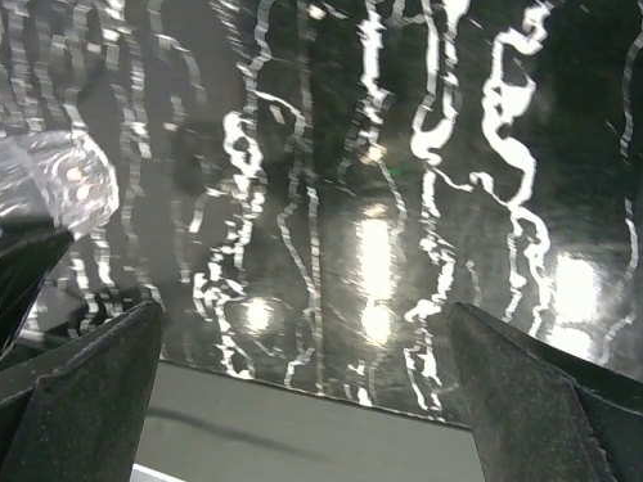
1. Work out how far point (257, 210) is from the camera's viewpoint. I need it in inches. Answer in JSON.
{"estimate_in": 13.7}
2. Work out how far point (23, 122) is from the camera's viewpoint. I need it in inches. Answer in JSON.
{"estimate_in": 17.1}
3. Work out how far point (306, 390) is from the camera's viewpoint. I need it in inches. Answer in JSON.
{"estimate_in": 14.6}
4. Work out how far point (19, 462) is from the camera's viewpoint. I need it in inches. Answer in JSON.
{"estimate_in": 2.9}
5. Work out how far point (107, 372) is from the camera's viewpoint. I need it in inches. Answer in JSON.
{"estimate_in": 4.2}
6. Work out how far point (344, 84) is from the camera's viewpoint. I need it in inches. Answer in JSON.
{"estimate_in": 11.8}
